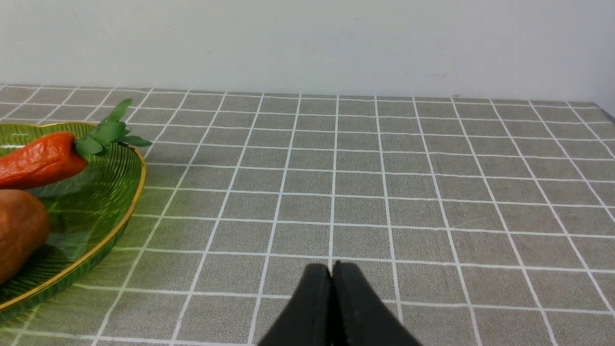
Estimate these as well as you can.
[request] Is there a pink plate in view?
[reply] No.
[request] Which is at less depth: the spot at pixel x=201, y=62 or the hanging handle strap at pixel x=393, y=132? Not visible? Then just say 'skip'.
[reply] skip
[request] How far from the camera would you say the plate at pixel x=89, y=226 is? In cm, please. Round it. Just the number. Not visible? Then just say 'skip'.
[reply] 36
[request] please estimate depth for the spot at pixel x=140, y=296
In cm, please. Round it. Just the number.
[reply] 31
[request] Where along the depth axis is the spot at pixel x=302, y=259, counting from the camera? In cm, please. Round it. Just the number.
[reply] 33
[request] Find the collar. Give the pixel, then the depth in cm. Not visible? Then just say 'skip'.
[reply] skip
